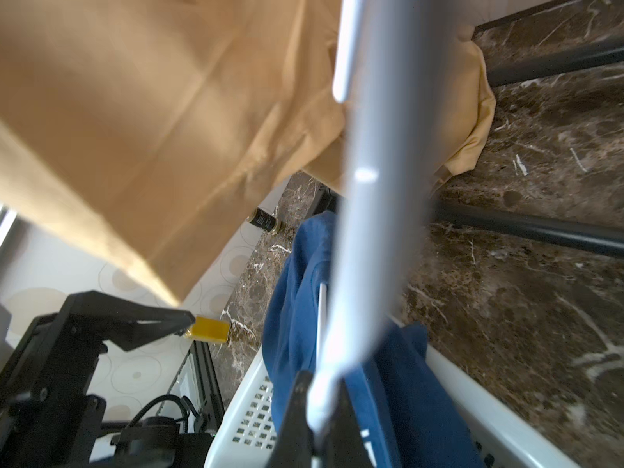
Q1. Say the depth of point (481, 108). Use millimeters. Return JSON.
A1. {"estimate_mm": 293}

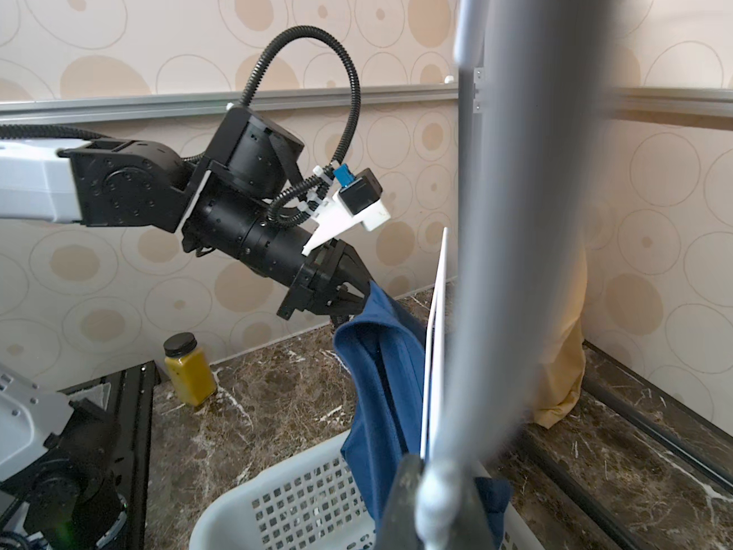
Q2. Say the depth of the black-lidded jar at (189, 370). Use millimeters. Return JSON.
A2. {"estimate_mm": 655}

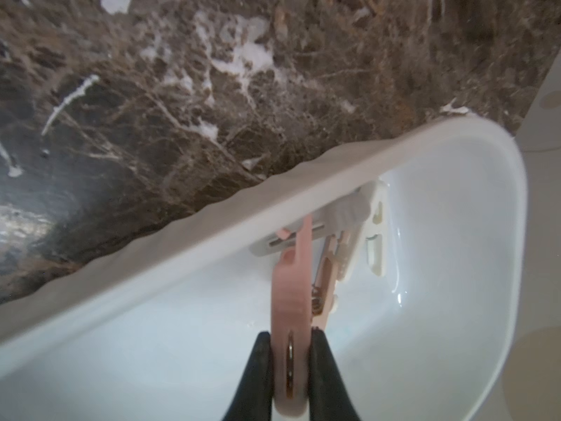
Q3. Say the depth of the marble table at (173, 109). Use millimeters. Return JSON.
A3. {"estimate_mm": 99}

